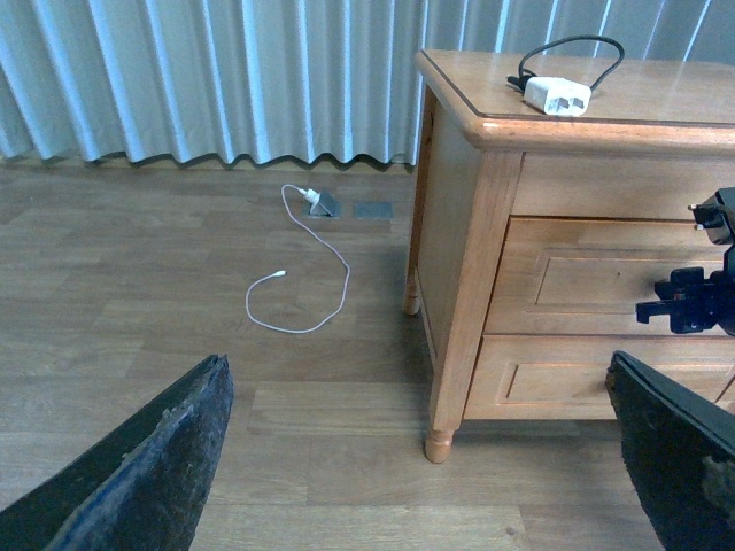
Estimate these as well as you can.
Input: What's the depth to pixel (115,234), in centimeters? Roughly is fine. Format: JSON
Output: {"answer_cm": 127}
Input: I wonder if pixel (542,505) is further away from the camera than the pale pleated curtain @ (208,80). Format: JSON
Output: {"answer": false}
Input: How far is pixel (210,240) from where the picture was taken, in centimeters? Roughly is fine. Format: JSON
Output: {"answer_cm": 125}
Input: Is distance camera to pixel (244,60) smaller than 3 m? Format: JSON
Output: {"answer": true}
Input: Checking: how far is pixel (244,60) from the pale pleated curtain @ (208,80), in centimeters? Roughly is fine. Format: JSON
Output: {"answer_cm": 14}
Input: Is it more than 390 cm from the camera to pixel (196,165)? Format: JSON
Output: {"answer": false}
